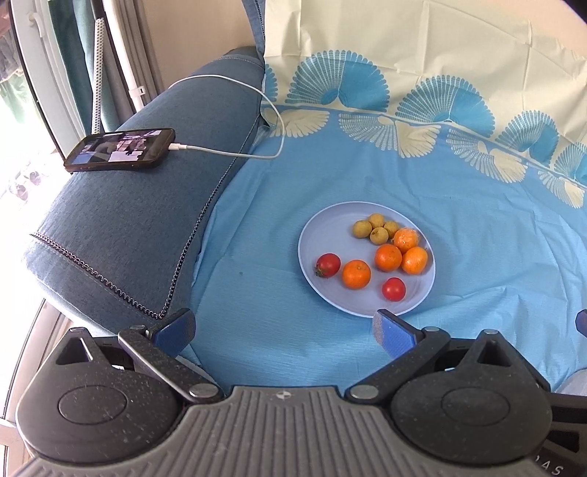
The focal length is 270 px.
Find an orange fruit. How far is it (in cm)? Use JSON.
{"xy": [355, 272], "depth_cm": 32.5}
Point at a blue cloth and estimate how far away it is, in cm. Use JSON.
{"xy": [510, 247], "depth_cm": 36.7}
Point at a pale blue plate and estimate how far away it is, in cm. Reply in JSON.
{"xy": [327, 232], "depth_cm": 39.0}
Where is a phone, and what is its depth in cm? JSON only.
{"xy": [141, 148], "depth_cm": 28.2}
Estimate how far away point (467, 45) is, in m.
0.408
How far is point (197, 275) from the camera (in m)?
0.361
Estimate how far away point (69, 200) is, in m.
0.236
